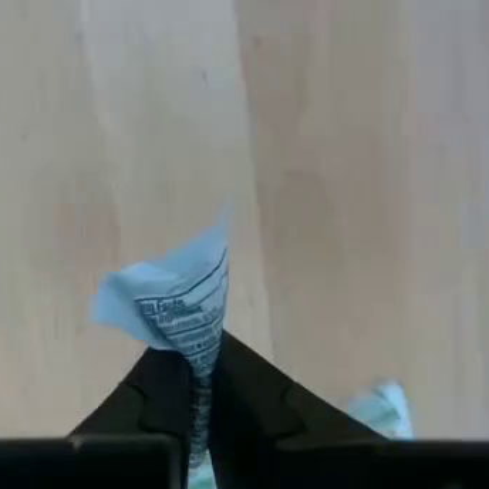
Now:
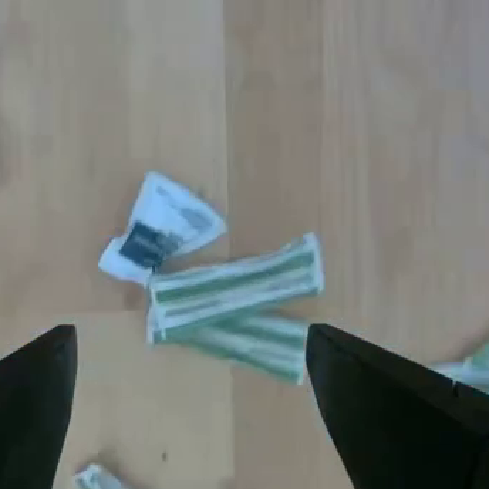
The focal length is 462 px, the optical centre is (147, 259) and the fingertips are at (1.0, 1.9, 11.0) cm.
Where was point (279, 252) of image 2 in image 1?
[350, 409]
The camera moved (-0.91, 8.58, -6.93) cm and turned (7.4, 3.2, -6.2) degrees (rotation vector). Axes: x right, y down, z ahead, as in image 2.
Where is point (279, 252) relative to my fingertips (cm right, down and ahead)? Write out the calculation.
In image 1: (350, 409)
Lens distortion: small
With the camera's turn undone = (350, 409) rotated by (-7.4, -3.2, 6.2) degrees = (309, 495)
Disparity in y = 495 - 252 = 243 px
Pixels from centre = 495 - 259 = 236 px
Depth = (focal length · move down - pixels from centre · move ahead) / disparity = (462 · 8.58 - 236 · (-6.93)) / 243 = (3963.96 - (-1635.48)) / 243 = 5599.44 / 243 = 23.0 cm
Right of the camera = (x - centre x) · depth / focal length = (279 - 147) · 23.0 / 462 = 6.6 cm
Down from the camera = (y - centre y) · depth / focal length = (252 - 259) · 23.0 / 462 = -0.3 cm
From the fingertips = (right, down, depth) - fingertips = (6.6, -0.3, 23.0) - (1.0, 1.9, 11.0) = (5.6, -2.2, 12.0) cm
Would closing now pinch that exact spot? no
